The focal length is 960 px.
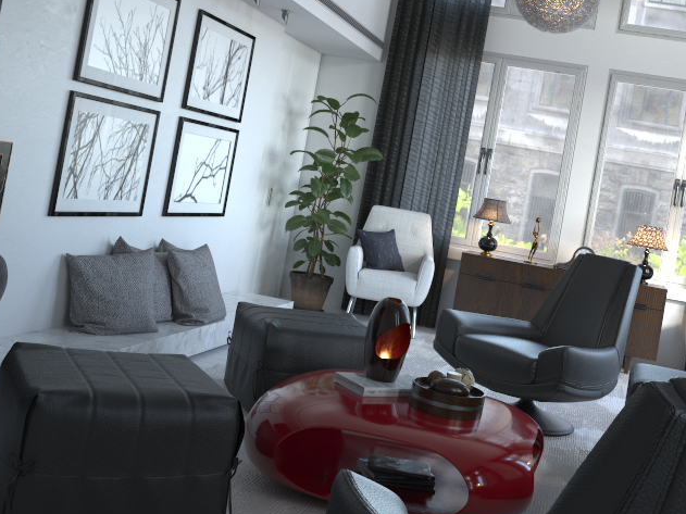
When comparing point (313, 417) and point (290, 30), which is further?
point (290, 30)

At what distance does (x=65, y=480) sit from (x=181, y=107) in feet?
9.41

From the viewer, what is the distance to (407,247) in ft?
22.8

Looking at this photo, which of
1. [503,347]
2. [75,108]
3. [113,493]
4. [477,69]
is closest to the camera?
[113,493]

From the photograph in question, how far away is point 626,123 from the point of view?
6.80 metres

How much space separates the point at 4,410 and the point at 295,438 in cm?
124

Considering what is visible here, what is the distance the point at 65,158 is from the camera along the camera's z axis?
4065 millimetres

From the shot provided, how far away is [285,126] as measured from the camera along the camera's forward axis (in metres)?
6.90

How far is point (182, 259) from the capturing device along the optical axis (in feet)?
15.9

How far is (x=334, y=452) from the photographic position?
11.7 ft

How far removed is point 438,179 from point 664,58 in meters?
1.86

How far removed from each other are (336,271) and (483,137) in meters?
1.51

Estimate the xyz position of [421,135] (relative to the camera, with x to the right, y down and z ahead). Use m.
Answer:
(0.58, -0.90, 7.07)

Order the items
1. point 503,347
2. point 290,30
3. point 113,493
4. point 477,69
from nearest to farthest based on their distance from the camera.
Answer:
point 113,493
point 503,347
point 290,30
point 477,69

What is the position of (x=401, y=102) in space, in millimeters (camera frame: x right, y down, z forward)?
(432, -1140, 7055)

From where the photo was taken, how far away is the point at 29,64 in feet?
12.2

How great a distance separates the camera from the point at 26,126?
3787mm

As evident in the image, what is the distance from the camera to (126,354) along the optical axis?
2.96 meters

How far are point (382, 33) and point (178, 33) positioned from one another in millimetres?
2567

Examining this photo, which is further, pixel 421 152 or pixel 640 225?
pixel 421 152

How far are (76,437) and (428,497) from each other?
1.26 m

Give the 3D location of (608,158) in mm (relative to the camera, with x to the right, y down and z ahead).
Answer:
(1926, -712, 6844)
